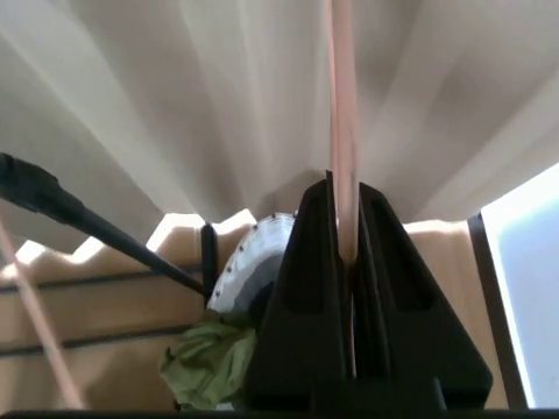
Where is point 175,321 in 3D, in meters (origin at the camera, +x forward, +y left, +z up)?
(1.013, 0.269, -0.294)

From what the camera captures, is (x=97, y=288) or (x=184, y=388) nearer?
(x=184, y=388)

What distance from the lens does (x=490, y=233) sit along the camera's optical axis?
1.047m

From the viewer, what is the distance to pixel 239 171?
32.01 inches

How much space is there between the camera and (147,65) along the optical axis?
1.583ft

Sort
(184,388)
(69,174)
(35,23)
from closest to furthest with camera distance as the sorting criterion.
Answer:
(35,23)
(184,388)
(69,174)

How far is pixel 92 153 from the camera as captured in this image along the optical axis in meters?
0.680

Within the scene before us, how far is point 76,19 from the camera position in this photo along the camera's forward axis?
402mm

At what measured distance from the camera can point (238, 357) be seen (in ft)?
1.775

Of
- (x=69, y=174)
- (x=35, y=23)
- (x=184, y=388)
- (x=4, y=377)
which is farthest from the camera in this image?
(x=4, y=377)

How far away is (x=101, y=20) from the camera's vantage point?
407mm

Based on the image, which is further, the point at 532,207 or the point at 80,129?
the point at 532,207

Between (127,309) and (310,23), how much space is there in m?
0.872

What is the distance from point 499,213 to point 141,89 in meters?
0.938

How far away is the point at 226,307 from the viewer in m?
0.623

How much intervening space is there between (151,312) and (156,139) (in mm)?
543

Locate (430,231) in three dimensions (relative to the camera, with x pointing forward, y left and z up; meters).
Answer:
(1.134, -0.468, -0.067)

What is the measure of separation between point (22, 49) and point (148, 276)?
2.326 ft

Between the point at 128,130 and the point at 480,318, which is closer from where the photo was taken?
the point at 128,130

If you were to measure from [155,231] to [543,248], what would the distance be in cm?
100.4

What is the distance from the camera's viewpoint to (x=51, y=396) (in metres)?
0.962

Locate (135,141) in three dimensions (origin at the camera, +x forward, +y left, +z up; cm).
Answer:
(66.2, 24.1, 11.5)

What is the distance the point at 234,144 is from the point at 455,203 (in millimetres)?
648
